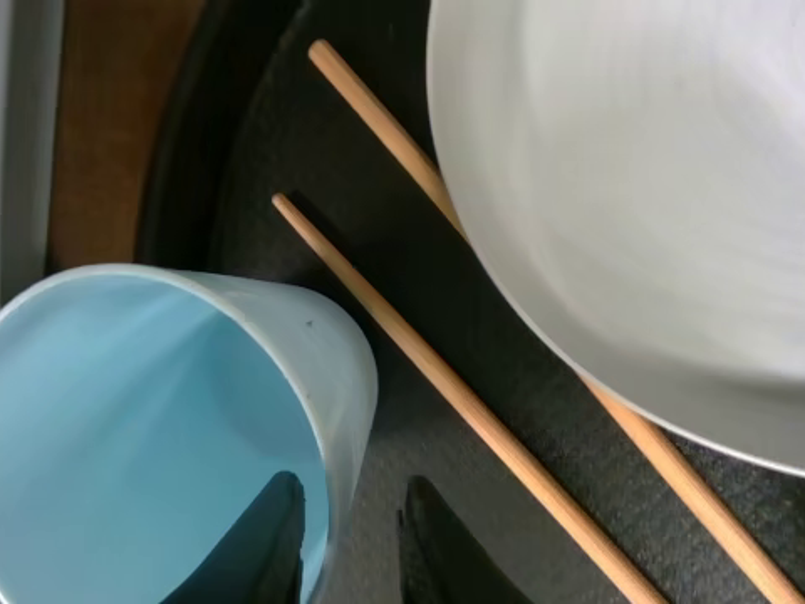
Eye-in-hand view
Is a leftward move in the image the correct choice for getting from the thin wooden chopstick @ column 663, row 455 to the blue cup @ column 160, row 385?
Yes
Tap the blue cup @ column 160, row 385 on its left side, camera view. Does the blue cup @ column 160, row 385 end up closer or farther, relative to the thin wooden chopstick @ column 663, row 455?
Closer
